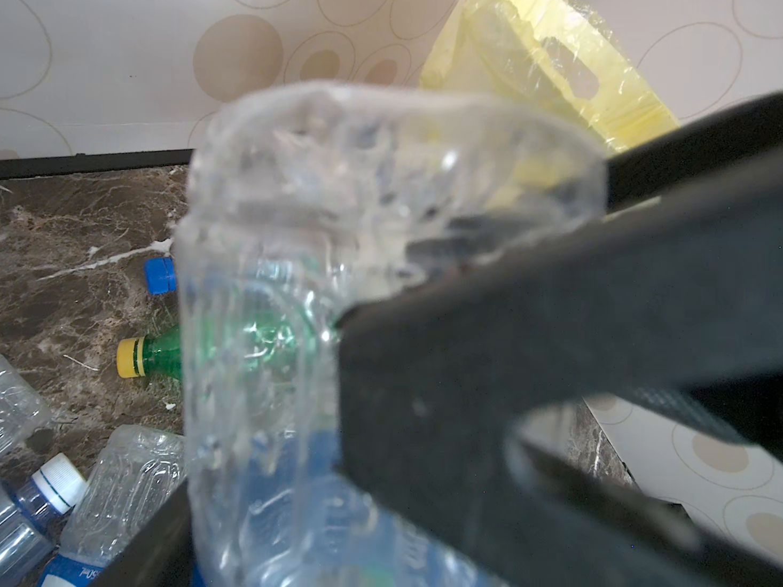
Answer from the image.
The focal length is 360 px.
1. In which direction and by how much should the end effector translate sideways to align with the green bottle at (163, 353)? Report lengths in inches.
6.1 in to the left
2. quick check: the bin at (539, 57) left or right of the tool tip
right
3. In the tool frame, what's the up-or-down component of the offset to the bin at (539, 57) from the tool axis? Report lengths in inches.
3.8 in up
